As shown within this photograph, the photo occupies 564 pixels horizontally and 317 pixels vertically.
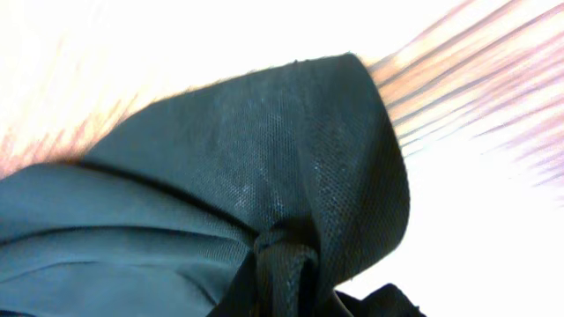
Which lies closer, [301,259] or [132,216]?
[301,259]

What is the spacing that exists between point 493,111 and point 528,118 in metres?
0.013

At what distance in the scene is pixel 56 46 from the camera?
0.582 ft

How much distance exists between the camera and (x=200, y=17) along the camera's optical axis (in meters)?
0.146

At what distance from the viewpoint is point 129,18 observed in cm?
15.7

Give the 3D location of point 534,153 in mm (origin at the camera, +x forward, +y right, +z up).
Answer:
(125, 112, 2)

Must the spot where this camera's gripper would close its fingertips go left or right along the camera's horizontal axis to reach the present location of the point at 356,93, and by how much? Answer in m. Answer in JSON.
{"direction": "right", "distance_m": 0.034}

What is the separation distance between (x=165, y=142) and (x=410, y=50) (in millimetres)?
137

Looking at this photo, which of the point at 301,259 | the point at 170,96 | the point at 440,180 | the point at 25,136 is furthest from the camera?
the point at 25,136

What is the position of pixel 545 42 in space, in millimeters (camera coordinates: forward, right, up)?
(111, 104, 45)

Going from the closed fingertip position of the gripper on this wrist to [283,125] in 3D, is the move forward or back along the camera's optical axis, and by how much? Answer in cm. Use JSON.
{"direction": "forward", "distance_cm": 4.3}

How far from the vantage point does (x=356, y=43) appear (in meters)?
0.130

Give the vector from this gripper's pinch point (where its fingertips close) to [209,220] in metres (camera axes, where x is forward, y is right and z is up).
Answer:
(0.063, -0.038, 0.000)

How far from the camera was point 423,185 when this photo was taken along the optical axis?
143 millimetres

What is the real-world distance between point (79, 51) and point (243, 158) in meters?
0.126

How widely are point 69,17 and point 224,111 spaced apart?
113mm

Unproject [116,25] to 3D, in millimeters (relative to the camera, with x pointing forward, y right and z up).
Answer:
(160, -92, 75)

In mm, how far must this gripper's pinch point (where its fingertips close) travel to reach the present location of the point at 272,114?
72

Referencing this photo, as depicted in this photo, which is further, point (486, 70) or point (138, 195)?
point (138, 195)

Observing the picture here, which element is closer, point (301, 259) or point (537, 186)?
point (301, 259)

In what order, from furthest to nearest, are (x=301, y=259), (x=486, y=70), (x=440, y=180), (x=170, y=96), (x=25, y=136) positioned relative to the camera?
(x=25, y=136) → (x=170, y=96) → (x=440, y=180) → (x=486, y=70) → (x=301, y=259)

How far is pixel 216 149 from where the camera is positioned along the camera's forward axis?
0.513 ft

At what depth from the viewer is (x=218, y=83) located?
0.155 meters

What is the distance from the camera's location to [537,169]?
0.126m

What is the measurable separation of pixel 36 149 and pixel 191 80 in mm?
152

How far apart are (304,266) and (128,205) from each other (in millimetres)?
141

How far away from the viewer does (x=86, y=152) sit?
0.200 metres
